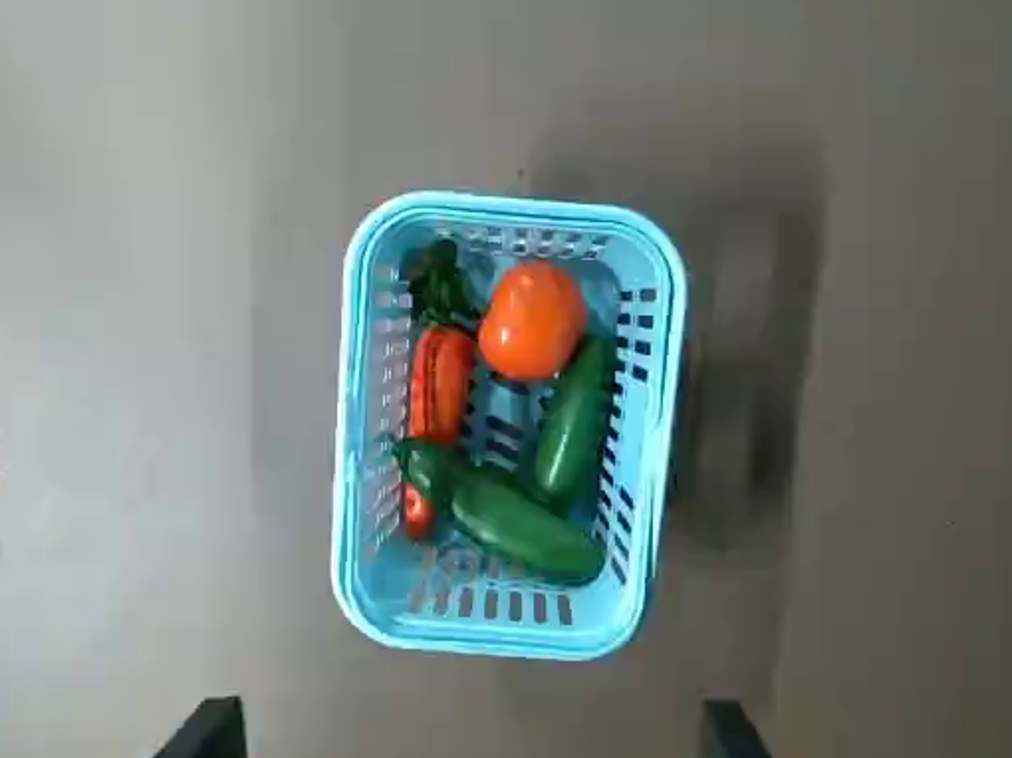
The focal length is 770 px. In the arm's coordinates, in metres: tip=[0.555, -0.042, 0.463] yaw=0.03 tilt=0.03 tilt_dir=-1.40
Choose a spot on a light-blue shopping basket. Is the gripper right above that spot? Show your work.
Light-blue shopping basket: at (512, 207)
Where the gripper would land: (509, 422)
Gap right in the picture ≈ 0.005 m
Gap up in the picture ≈ 0.143 m
Picture right, in the arm's axes = (cos(yaw), sin(yaw)) = (cos(0.03), sin(0.03)) = (1.000, 0.030)
Picture up, in the arm's axes = (-sin(yaw), cos(yaw)) = (-0.030, 1.000)
Move = gap right × picture right + gap up × picture up = 0.005 × (1.000, 0.030) + 0.143 × (-0.030, 1.000) = (0.001, 0.143) m
New position = tip + move = (0.555, -0.042) + (0.001, 0.143) = (0.556, 0.101) m
Distance to move = √(0.001² + 0.143²) = 0.143 m
Lined up (within 0.02 m)? 0.143 ≥ 0.02, so no
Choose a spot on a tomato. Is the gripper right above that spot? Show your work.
Tomato: at (534, 318)
Where the gripper would land: (509, 422)
Gap right in the picture ≈ 0.018 m
Gap up in the picture ≈ 0.080 m
Picture right, in the arm's axes = (cos(yaw), sin(yaw)) = (cos(0.03), sin(0.03)) = (1.000, 0.030)
Picture up, in the arm's axes = (-sin(yaw), cos(yaw)) = (-0.030, 1.000)
Move = gap right × picture right + gap up × picture up = 0.018 × (1.000, 0.030) + 0.080 × (-0.030, 1.000) = (0.016, 0.081) m
New position = tip + move = (0.555, -0.042) + (0.016, 0.081) = (0.571, 0.039) m
Distance to move = √(0.016² + 0.081²) = 0.083 m
Lined up (within 0.02 m)? 0.083 ≥ 0.02, so no
